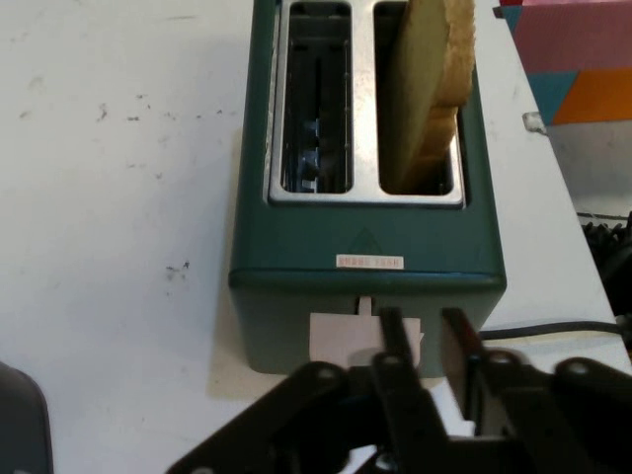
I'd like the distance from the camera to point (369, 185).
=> approx. 285mm
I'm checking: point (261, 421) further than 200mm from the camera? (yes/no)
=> no
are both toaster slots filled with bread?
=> No, only the right slot has bread in it.
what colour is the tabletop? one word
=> White
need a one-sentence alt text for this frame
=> A dark gripper reaches toward a green two-slot toaster with a slice of bread sticking out of it.
